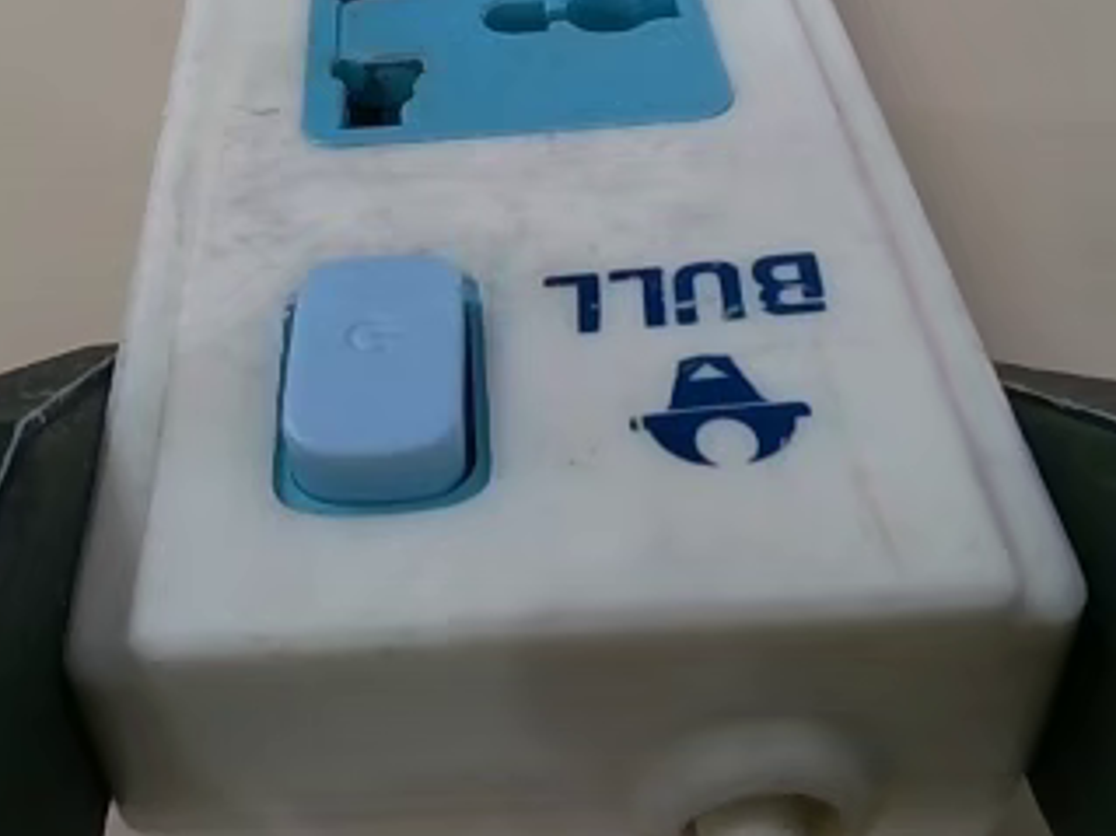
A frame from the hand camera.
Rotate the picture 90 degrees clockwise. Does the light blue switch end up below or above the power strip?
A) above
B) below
A
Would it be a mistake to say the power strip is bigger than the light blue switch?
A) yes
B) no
B
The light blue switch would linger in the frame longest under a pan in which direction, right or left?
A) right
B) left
B
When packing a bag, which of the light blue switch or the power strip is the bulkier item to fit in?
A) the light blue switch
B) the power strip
B
